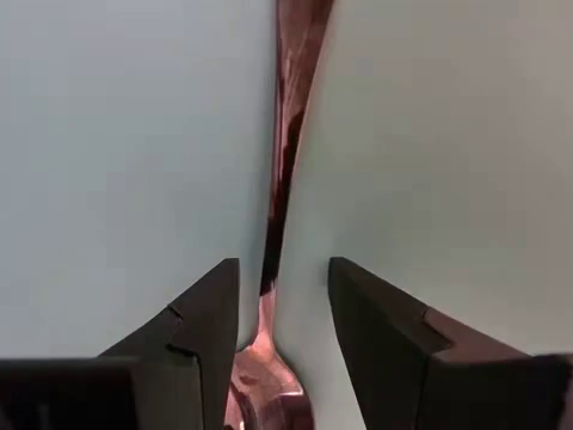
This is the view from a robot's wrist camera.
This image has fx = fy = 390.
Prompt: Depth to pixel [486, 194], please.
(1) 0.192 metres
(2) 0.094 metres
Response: (2)

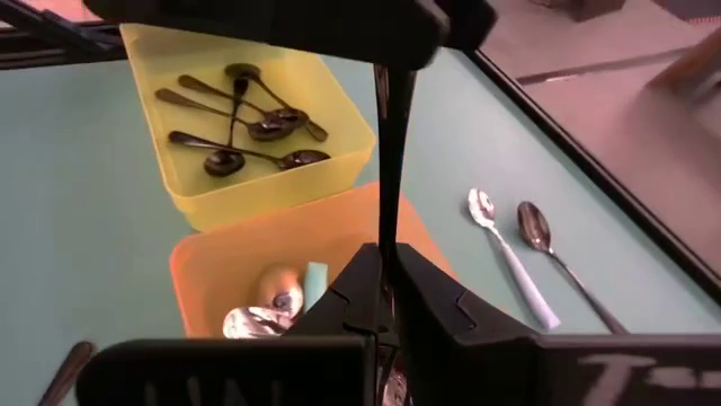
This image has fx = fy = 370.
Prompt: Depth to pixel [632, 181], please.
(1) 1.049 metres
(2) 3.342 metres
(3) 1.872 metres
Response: (3)

